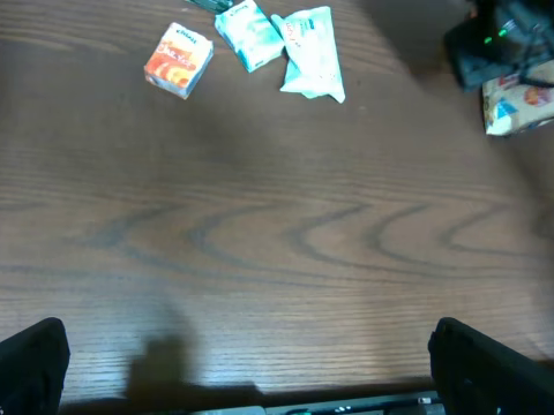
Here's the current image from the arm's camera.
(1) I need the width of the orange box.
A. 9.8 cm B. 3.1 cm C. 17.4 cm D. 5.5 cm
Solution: D
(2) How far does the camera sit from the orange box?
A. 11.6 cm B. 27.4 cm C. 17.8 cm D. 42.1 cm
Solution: D
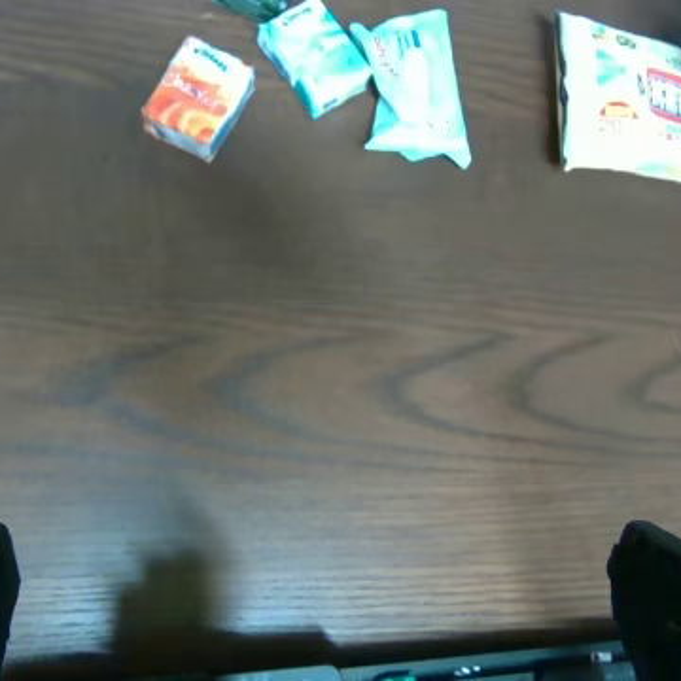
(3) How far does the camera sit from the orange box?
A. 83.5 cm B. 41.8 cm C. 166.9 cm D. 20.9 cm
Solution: B
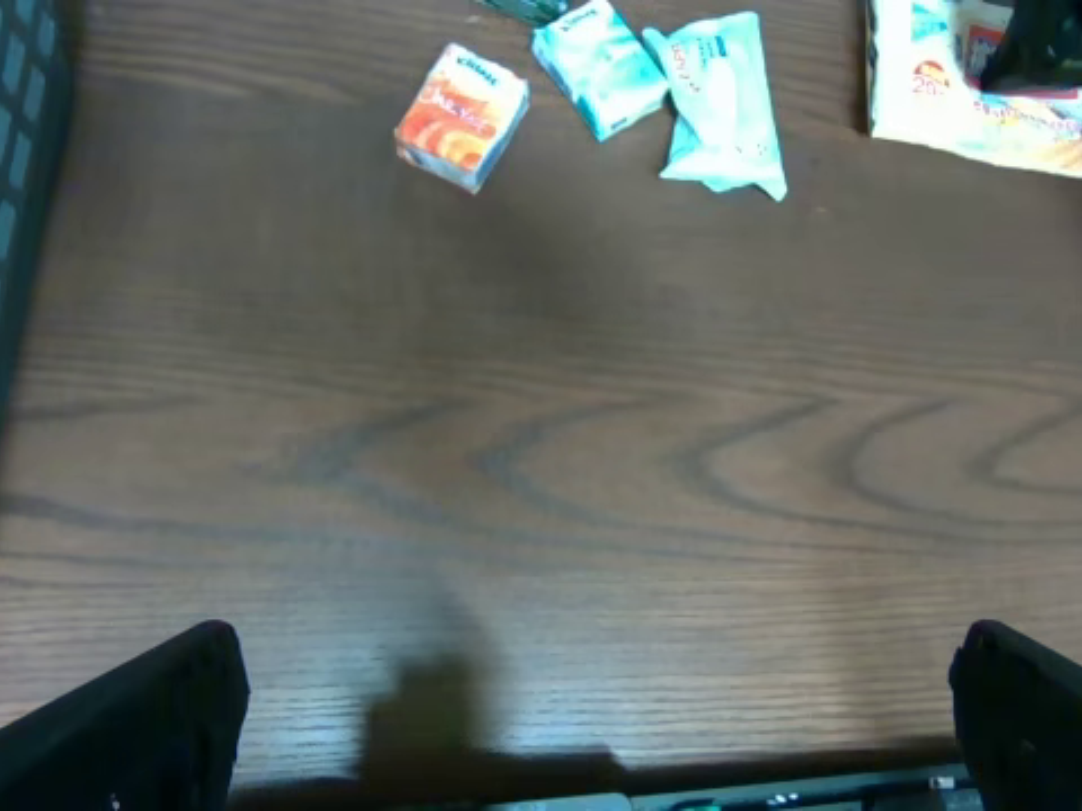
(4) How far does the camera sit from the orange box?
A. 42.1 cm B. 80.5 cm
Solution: A
